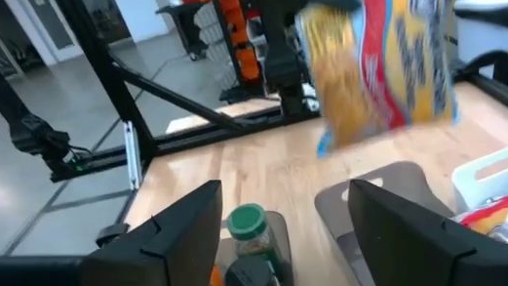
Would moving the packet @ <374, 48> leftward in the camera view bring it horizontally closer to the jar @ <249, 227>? yes
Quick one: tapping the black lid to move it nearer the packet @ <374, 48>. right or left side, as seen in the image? left
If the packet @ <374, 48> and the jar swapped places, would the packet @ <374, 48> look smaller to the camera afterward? yes
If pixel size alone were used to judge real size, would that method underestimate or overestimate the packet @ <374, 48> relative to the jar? overestimate
